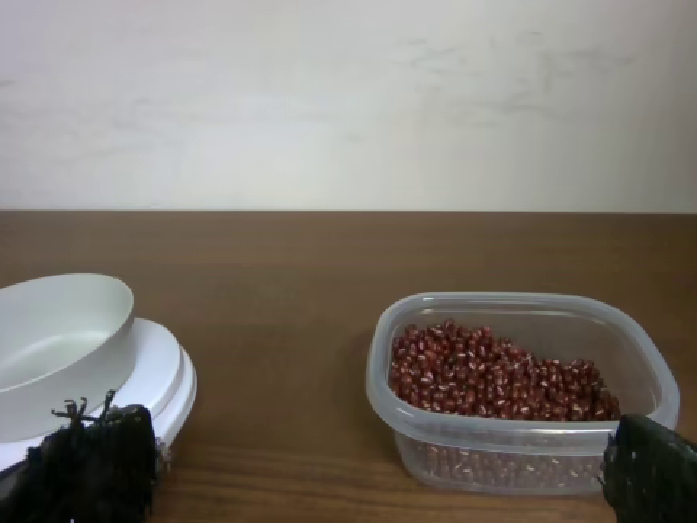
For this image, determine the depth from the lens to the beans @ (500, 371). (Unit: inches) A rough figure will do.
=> 11
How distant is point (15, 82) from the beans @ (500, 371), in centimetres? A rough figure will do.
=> 68
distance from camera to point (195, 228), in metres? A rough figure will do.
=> 0.62
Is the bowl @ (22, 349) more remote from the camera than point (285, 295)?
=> Nope
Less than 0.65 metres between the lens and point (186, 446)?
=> Yep
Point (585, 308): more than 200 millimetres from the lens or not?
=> Yep
